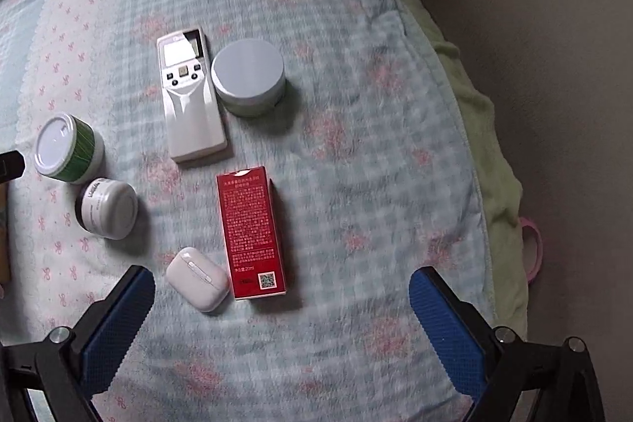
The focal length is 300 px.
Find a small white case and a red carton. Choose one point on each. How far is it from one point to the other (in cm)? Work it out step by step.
Small white case: at (195, 277), depth ≈ 24.9 cm
Red carton: at (244, 192), depth ≈ 24.0 cm
Difference in the image plane ≈ 8.8 cm
Depth difference = 24.9 − 24.0 = 0.9 cm
Straight-line distance = √(difference in the image plane² + depth difference²) = √(8.8² + 0.9²) = 8.8 cm
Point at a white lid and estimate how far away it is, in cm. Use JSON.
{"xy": [247, 72], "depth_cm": 26.1}
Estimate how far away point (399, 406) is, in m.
0.218
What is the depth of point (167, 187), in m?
0.280
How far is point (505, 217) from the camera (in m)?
0.266
